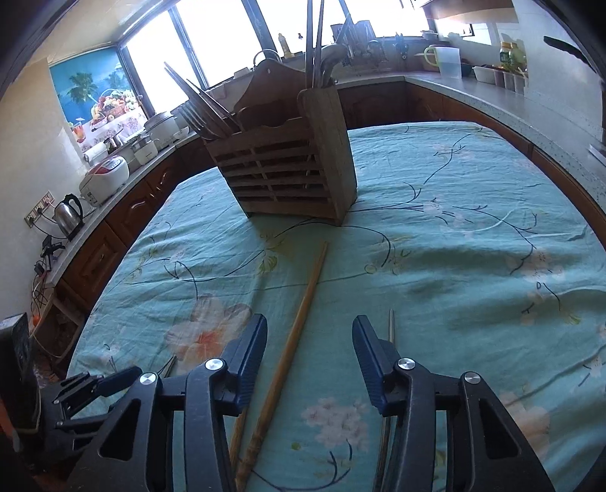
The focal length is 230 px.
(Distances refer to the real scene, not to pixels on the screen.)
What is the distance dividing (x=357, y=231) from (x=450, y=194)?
0.397 ft

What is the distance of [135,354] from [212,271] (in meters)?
0.139

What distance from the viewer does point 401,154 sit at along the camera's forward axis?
30.7 cm

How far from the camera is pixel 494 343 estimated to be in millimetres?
110

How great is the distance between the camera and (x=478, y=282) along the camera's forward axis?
14.3cm

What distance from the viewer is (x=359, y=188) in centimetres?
27.2

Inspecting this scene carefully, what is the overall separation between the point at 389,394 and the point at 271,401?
9.5 cm

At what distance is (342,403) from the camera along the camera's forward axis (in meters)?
0.123

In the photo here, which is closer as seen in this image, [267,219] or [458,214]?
[458,214]

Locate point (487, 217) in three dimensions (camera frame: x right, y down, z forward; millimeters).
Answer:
(181, -43, 180)

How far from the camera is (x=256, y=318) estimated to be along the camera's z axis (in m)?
0.114

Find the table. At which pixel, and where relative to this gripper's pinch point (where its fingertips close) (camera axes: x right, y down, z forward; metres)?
(474, 257), offset (0.136, -0.038, 0.027)

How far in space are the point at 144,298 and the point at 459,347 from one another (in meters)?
0.350

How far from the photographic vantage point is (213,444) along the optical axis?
0.043m

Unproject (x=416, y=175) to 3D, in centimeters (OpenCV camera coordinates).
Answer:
(13.8, -10.7, 26.0)

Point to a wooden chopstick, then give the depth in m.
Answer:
(299, 322), 0.171 m

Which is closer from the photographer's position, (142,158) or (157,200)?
(157,200)

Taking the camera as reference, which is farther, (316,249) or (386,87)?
(386,87)

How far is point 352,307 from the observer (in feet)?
0.555
